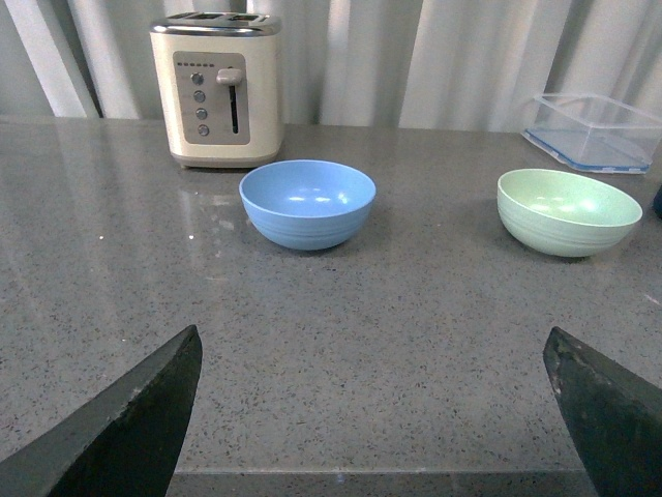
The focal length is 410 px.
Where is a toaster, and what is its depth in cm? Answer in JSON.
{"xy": [217, 59], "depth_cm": 47.7}
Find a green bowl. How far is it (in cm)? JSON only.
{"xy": [598, 212], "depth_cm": 45.5}
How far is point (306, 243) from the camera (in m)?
0.378
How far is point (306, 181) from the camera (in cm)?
46.8
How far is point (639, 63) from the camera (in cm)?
75.6
